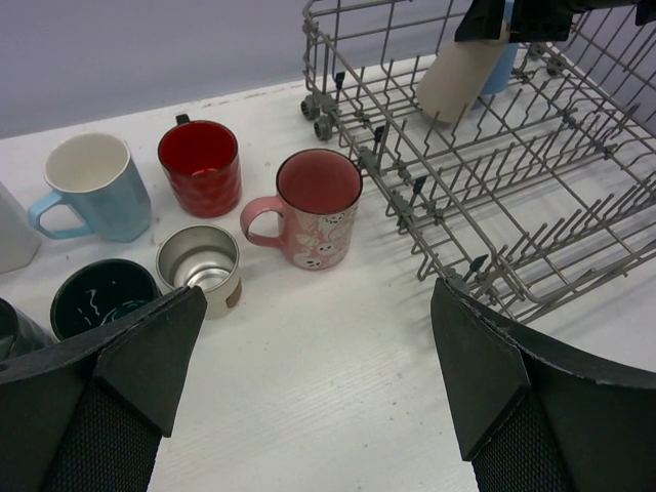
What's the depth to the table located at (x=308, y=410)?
Relative to the camera, the table located at (x=308, y=410) sits at a depth of 39.7 cm.
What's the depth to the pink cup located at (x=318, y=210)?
Relative to the camera, the pink cup located at (x=318, y=210) sits at a depth of 39.7 cm.
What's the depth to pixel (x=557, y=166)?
Relative to the camera, pixel (x=557, y=166) sits at a depth of 59.4 cm.
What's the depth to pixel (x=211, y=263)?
Relative to the camera, pixel (x=211, y=263) sits at a depth of 45.3 cm.
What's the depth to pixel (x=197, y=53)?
Relative to the camera, pixel (x=197, y=53) sits at a depth of 58.2 cm.
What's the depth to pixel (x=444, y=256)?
Relative to the camera, pixel (x=444, y=256) sits at a depth of 50.4 cm.
